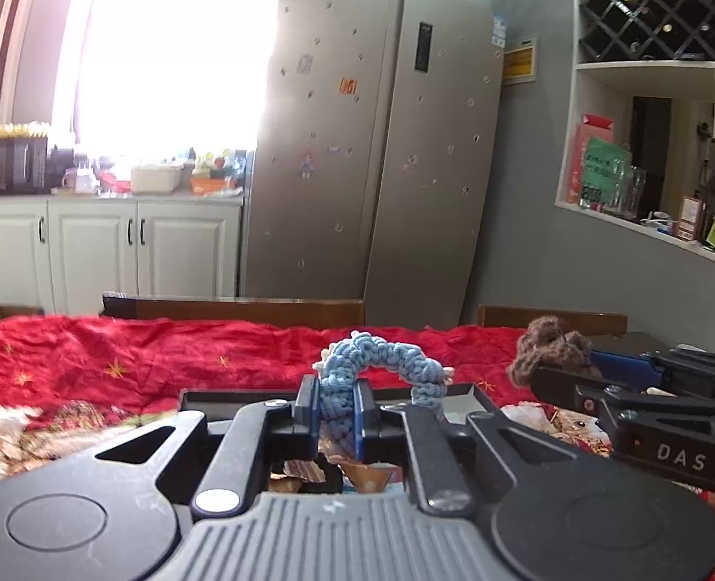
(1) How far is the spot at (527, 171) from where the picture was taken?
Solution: ~4.6 ft
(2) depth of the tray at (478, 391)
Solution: ~1.4 ft
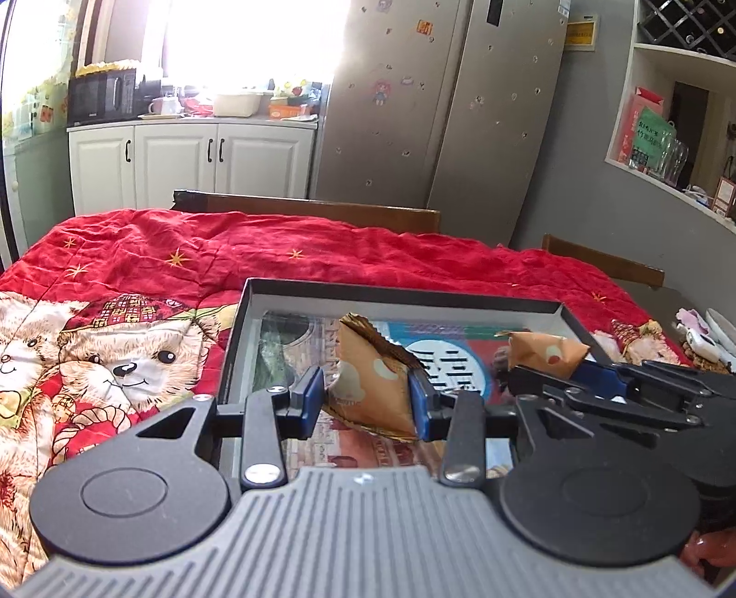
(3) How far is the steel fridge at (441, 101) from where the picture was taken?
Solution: ~3.6 ft
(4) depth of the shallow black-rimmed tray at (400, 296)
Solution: ~1.0 ft
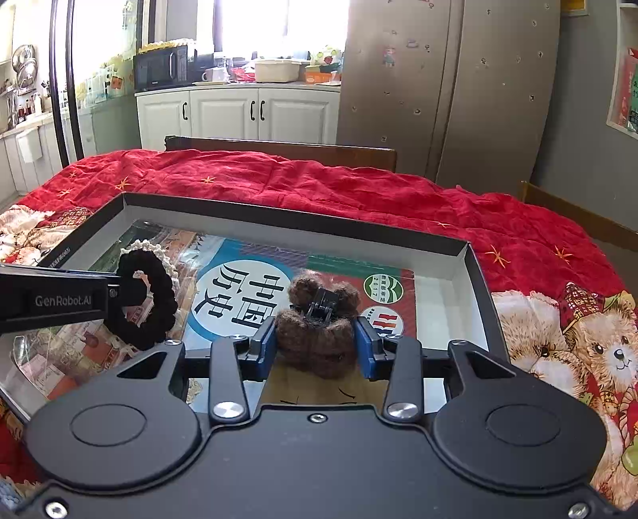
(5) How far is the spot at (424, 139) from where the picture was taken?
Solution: ~3.6 ft
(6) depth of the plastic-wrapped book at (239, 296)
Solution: ~0.6 ft
